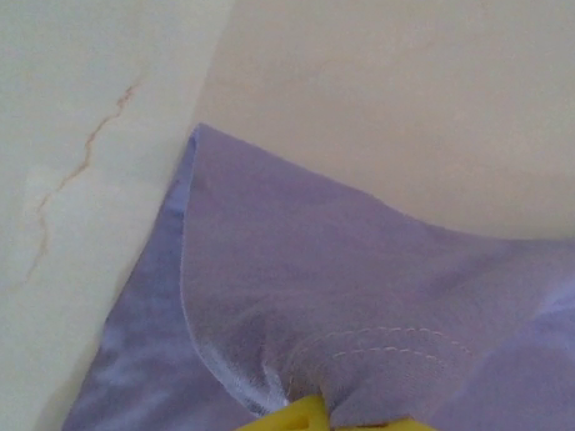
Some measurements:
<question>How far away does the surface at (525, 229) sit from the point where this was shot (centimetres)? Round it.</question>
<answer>26 centimetres</answer>
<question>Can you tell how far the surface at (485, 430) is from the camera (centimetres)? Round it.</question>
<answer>25 centimetres</answer>
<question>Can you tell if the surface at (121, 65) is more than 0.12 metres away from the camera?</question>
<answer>Yes</answer>
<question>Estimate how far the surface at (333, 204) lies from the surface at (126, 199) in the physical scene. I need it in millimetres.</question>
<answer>92 millimetres</answer>
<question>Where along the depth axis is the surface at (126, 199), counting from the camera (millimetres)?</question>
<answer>222 millimetres</answer>
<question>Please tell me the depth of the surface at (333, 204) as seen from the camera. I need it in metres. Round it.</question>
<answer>0.23 metres</answer>
